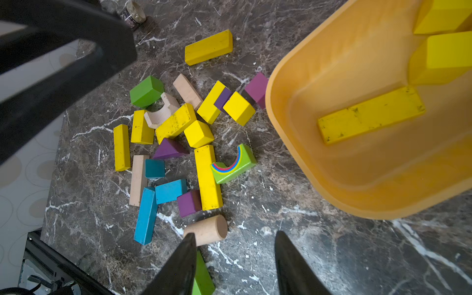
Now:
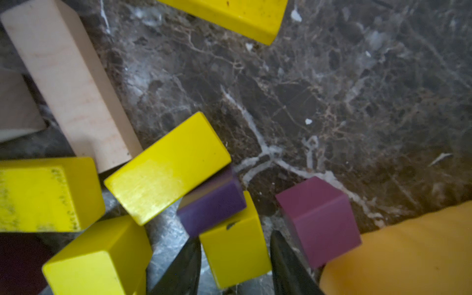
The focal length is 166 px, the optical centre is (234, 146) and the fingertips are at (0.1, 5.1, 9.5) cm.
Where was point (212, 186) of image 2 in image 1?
[223, 95]
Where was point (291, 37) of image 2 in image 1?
[238, 44]
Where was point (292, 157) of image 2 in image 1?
[253, 78]
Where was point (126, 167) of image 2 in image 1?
[200, 104]
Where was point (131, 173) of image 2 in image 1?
[202, 106]
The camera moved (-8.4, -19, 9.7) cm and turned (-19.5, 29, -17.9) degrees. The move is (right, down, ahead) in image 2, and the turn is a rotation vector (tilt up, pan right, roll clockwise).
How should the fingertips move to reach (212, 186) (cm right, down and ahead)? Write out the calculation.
Same point in image 1: (223, 95)
Lens distortion: small
With the camera's turn undone = (223, 95) rotated by (19.5, -29, 17.9) degrees = (151, -12)
Parallax in y = -12 - 186 = -198 px
Pixels from centre = -12 - 146 = -158 px
Depth = (focal length * move down - pixels from centre * move ahead) / parallax = (166 * (-19) - (-158) * 9.7) / (-198) = (-3154 - (-1532.6)) / (-198) = -1621.4 / (-198) = 8.2 cm
Right of the camera = (x - centre x) * depth / focal length = (212 - 234) * 8.2 / 166 = -1.1 cm
Down from the camera = (y - centre y) * depth / focal length = (186 - 146) * 8.2 / 166 = 2.0 cm
From the fingertips = (right, down, depth) - fingertips = (-1.1, 2.0, 8.2) - (0.1, 5.1, 9.5) = (-1.2, -3.1, -1.3) cm
Would the fingertips close on that exact spot? no
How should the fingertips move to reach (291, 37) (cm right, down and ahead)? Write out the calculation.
Same point in image 1: (238, 44)
Lens distortion: small, but non-square pixels can throw off triangulation
Depth ≈ 9.6 cm
Right of the camera ≈ 3.3 cm
Down from the camera ≈ -5.9 cm
From the fingertips = (right, down, depth) - fingertips = (3.3, -5.9, 9.6) - (0.1, 5.1, 9.5) = (3.2, -11.0, 0.1) cm
Would the fingertips close on that exact spot? no
